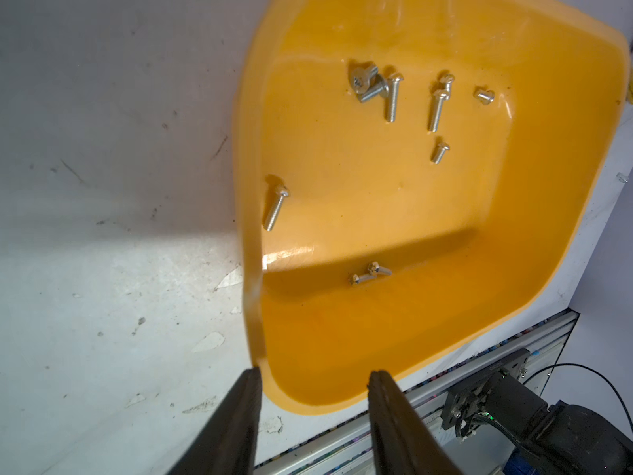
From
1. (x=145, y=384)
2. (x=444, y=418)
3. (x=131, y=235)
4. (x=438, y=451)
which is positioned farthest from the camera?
(x=444, y=418)

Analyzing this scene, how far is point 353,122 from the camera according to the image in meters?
0.15

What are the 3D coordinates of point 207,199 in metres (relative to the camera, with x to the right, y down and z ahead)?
(-0.052, -0.017, 0.129)

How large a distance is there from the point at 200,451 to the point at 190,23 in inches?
5.24

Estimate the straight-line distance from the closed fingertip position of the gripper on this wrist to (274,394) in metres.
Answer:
0.03

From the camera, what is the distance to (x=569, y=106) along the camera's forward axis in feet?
0.59

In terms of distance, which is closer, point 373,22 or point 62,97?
point 62,97

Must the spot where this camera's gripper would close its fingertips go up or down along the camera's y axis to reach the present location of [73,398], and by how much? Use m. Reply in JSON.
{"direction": "down", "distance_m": 0.024}

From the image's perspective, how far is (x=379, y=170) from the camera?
16.7 cm

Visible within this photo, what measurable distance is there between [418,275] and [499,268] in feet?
0.25

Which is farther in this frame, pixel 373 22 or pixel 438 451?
pixel 373 22

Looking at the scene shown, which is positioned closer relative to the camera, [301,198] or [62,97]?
[62,97]

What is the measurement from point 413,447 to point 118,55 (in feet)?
0.48

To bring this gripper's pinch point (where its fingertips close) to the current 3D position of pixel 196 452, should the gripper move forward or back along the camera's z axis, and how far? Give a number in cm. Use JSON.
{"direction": "back", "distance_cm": 3.5}

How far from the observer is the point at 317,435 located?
247 mm

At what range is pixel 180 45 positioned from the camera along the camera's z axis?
0.344ft

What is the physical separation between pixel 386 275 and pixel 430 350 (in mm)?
55

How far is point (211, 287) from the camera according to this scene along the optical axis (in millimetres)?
146

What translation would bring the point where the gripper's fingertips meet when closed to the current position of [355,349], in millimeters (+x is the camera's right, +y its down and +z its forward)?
(22, 12, 62)

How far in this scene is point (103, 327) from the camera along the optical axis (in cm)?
12.8

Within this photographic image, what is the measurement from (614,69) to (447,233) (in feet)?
0.43

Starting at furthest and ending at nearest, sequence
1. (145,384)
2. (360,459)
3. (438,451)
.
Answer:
1. (360,459)
2. (145,384)
3. (438,451)

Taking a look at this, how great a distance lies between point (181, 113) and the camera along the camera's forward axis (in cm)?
11.3

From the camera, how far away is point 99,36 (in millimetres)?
94

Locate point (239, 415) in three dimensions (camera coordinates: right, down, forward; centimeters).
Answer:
(-2.1, 4.5, 7.2)

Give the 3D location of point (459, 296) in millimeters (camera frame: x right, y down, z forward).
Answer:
(109, 42, 203)

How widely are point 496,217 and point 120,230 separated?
27.2 cm
